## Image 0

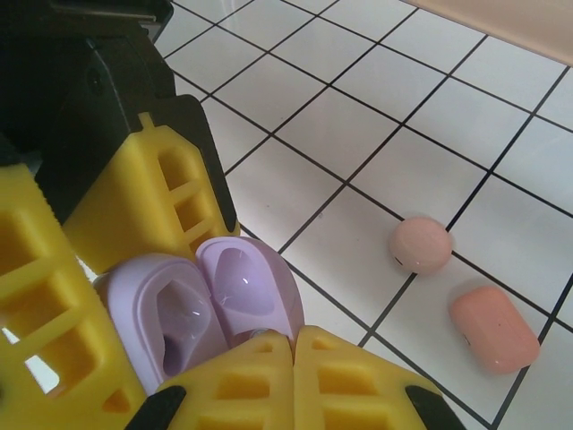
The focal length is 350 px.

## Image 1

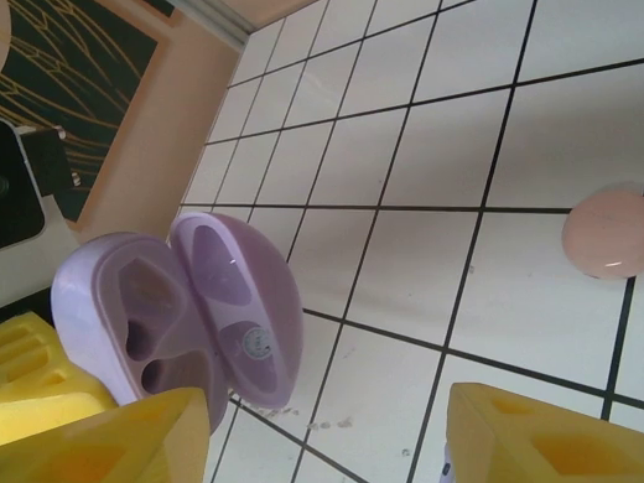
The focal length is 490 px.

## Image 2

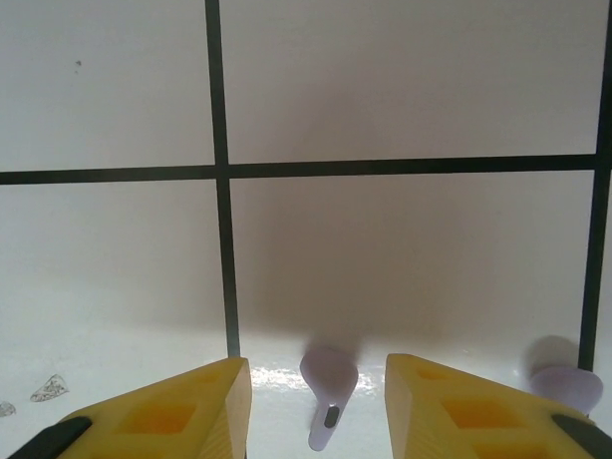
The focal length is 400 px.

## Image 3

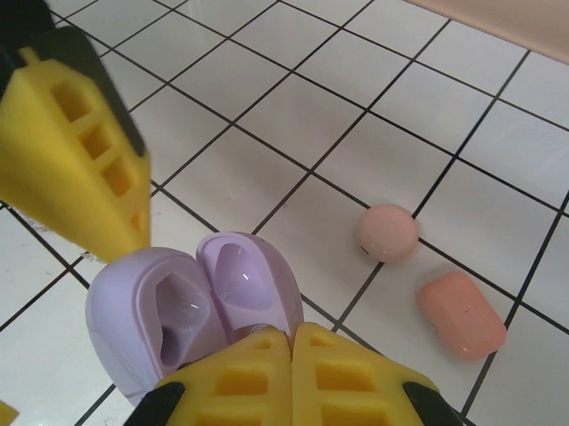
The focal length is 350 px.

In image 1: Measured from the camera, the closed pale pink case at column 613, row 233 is 25cm away.
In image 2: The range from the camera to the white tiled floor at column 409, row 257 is 11cm.
